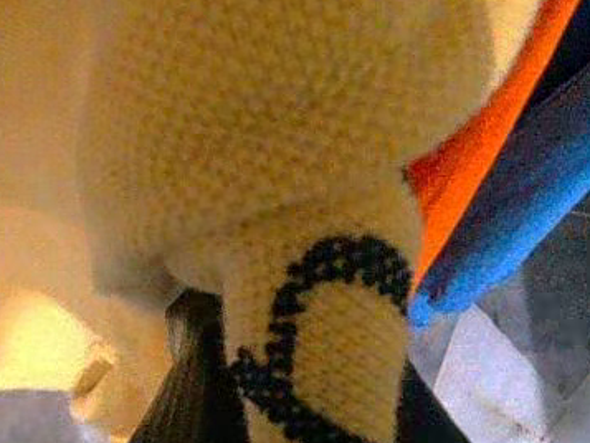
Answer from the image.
Next: the spot at (194,415) or the spot at (549,333), which is closer to the camera?
Answer:
The spot at (194,415)
Guess how far the yellow garment at (184,118) is from the lens.
Answer:
57 mm
How far off is the spot at (334,190) from whoever took this picture?
Answer:
55 mm
Estimate how far the spot at (194,415) lies from the spot at (334,394) in the physical scene.
Answer:
18 mm
